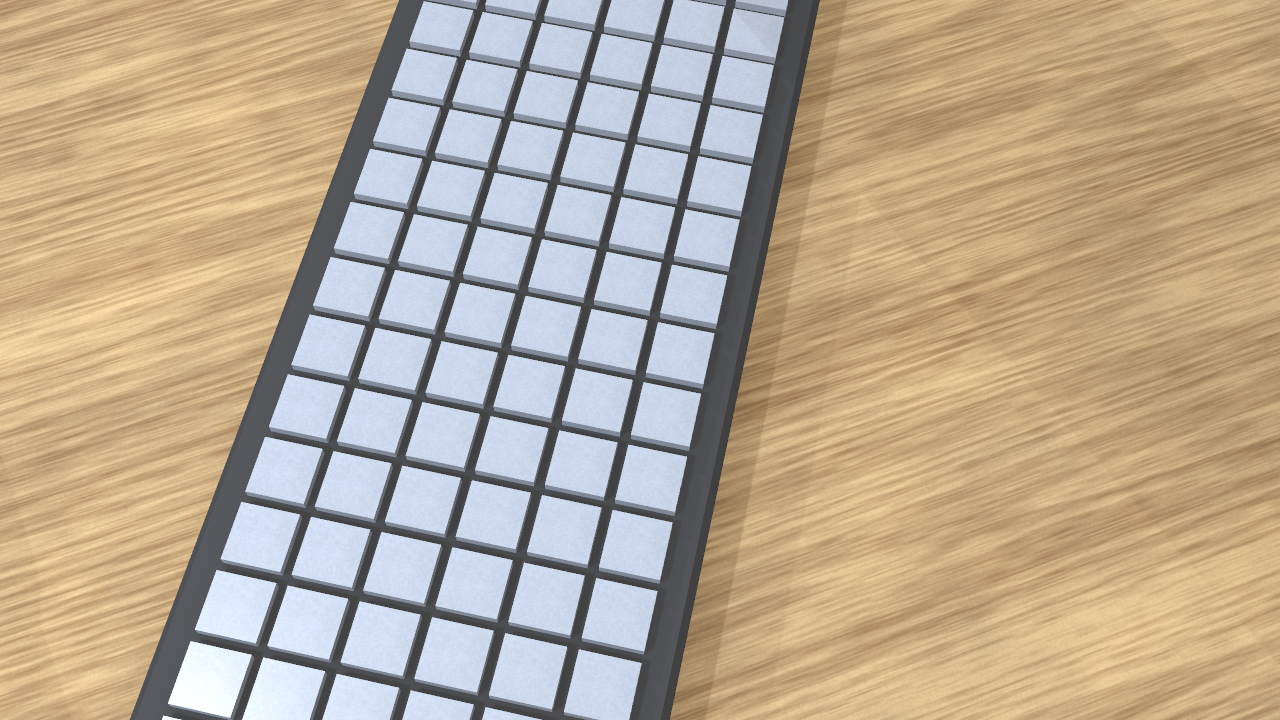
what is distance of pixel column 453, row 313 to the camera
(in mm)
~409 mm
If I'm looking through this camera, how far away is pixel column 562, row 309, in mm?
~410 mm
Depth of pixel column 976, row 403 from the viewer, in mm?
~418 mm
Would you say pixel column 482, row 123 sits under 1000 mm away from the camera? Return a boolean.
true
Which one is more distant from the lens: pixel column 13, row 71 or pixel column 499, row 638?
pixel column 13, row 71
